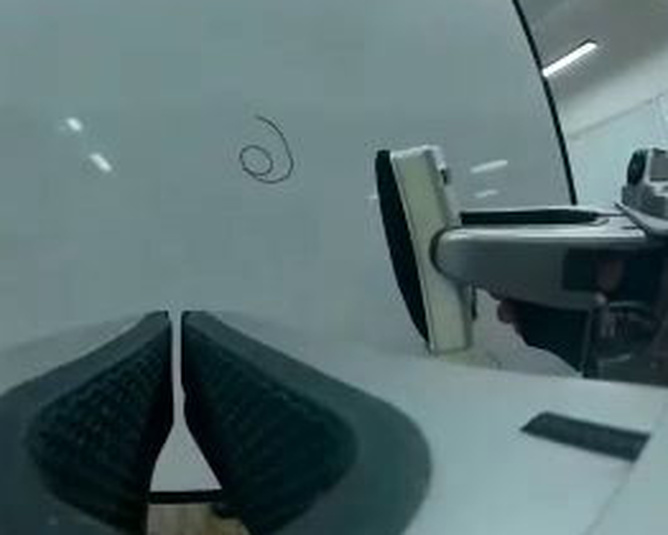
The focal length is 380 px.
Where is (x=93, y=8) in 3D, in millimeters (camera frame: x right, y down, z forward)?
(-367, -413, 439)

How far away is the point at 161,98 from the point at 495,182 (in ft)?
2.070

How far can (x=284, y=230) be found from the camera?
1.914ft

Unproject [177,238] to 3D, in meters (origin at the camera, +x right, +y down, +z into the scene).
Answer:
(-0.213, -0.033, 0.515)

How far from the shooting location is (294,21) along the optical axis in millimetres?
597

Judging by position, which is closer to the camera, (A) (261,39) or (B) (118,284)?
(B) (118,284)

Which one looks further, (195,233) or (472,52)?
(472,52)

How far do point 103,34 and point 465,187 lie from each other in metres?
0.690

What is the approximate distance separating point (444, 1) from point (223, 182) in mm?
646

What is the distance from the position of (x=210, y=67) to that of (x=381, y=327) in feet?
1.609

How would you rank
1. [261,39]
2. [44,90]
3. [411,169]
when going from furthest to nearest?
[261,39]
[44,90]
[411,169]

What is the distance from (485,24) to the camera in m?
0.799

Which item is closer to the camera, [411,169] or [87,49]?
[411,169]

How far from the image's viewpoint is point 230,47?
1.790ft

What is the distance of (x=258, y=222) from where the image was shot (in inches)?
22.31

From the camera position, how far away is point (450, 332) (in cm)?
22.0

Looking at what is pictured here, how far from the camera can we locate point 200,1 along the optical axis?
52.1 centimetres

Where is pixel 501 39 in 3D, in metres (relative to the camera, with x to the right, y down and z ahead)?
(0.414, -0.468, 0.814)

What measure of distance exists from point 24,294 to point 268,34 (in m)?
0.574

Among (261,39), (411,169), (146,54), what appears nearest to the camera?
(411,169)

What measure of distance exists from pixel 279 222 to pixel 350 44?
35.7 cm

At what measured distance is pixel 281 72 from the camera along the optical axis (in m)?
0.585

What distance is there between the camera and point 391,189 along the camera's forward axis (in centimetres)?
22.0
